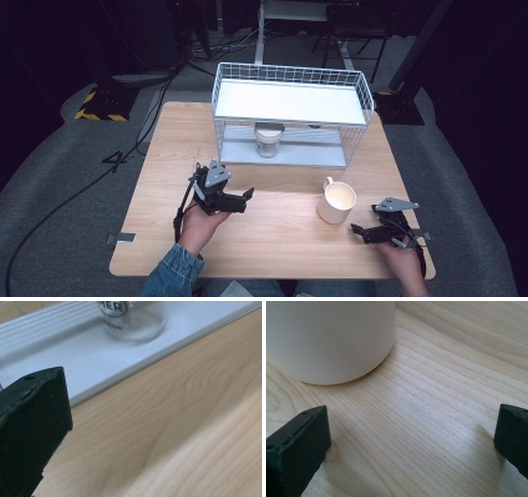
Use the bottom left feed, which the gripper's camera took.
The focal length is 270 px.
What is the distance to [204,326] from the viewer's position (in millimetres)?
288

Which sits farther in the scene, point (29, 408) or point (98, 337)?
point (98, 337)

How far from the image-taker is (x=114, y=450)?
22.6 centimetres

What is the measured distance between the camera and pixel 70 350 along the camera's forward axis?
11.32 inches

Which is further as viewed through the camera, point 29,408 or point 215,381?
point 215,381

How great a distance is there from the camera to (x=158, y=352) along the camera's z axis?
0.27m

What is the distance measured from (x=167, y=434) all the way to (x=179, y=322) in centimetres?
13.6

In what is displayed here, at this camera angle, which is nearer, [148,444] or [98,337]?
[148,444]

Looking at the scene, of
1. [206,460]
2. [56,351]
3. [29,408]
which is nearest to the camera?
[29,408]

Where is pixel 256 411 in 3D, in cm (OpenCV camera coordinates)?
(11.3, 1.2, 22.8)

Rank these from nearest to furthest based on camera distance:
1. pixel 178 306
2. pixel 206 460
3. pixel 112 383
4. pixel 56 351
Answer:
pixel 206 460 < pixel 112 383 < pixel 56 351 < pixel 178 306

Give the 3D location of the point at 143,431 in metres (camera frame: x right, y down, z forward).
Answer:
(0.011, 0.028, 0.233)

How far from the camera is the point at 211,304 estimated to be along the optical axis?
12.32 inches

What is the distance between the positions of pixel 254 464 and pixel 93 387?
0.15 metres

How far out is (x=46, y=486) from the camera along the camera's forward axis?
217mm

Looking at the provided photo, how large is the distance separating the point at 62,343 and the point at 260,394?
0.21m

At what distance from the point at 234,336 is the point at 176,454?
0.16 meters

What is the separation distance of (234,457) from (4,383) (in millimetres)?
213

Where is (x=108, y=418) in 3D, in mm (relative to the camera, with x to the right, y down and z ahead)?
(-18, 17, 247)

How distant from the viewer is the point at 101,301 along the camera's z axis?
25.1 centimetres

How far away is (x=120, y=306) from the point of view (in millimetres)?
243

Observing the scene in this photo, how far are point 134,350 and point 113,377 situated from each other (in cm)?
3.8

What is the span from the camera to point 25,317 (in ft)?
1.10
